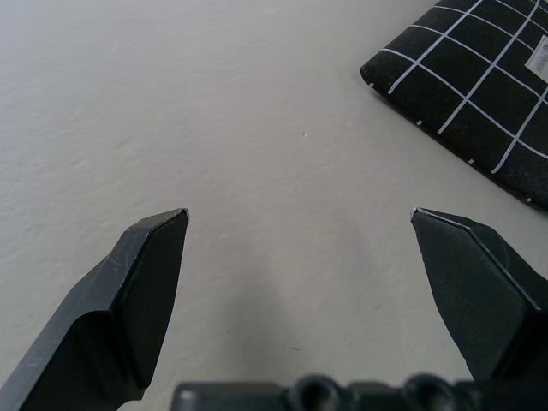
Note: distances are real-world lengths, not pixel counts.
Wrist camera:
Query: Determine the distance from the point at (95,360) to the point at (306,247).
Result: 10.3 cm
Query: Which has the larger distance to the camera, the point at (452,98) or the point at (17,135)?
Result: the point at (452,98)
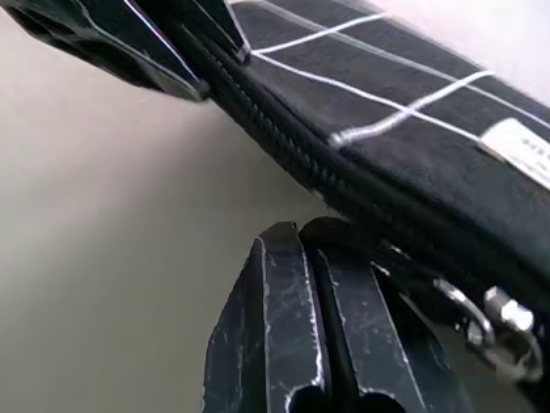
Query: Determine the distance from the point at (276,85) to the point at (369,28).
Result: 5.6 cm
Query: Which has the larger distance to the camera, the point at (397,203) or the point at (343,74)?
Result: the point at (343,74)
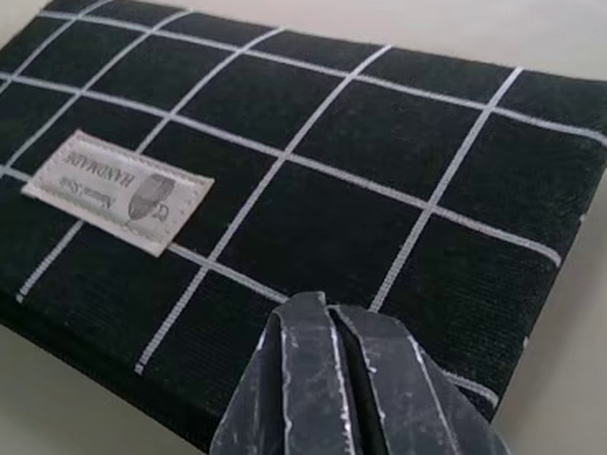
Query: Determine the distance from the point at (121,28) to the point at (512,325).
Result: 17.0 cm
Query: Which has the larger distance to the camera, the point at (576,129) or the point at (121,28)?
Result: the point at (121,28)
